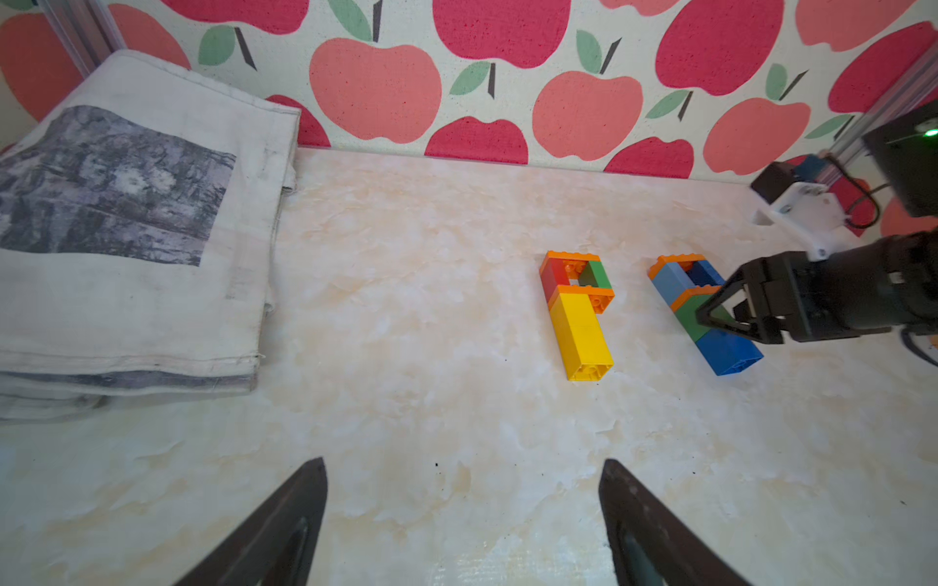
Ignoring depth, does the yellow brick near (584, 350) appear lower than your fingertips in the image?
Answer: no
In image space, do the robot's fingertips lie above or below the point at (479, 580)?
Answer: above
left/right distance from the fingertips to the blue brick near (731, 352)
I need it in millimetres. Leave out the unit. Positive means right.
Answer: +270
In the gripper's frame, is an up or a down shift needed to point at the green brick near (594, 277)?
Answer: down
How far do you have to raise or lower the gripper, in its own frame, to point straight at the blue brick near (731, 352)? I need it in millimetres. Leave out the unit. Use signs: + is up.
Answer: -116
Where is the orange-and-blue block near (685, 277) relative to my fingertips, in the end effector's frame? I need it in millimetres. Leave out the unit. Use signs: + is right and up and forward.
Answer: [+264, -77, +288]
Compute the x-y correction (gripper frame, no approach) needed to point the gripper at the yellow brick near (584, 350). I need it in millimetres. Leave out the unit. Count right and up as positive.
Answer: [+112, -97]
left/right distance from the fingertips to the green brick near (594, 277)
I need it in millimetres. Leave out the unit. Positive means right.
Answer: +148
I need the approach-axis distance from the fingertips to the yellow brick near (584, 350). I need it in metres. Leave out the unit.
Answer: 0.182
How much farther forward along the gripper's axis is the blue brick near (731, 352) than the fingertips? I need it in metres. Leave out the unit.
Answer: 0.203
